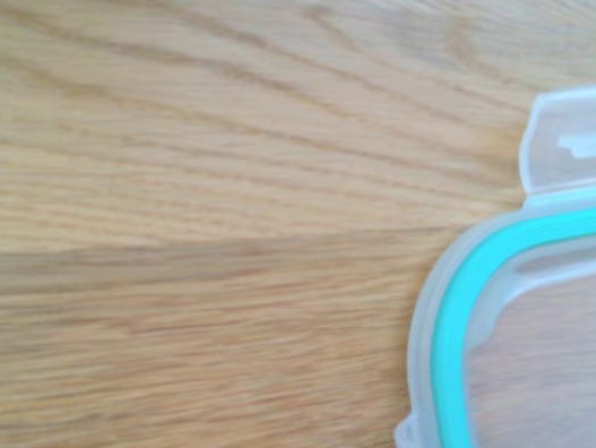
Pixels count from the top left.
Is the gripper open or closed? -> No gripper can be seen in the photo, so it isn't possible to tell.
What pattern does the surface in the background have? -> Wavy wood grain
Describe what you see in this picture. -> A clear plastic piece with a turquoise band and a side flap, partly out of frame at the right, lies on a light brown wooden surface.
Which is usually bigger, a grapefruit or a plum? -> A grapefruit is usually bigger than a plum.
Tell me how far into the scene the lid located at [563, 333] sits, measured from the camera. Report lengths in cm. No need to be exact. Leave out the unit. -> 17
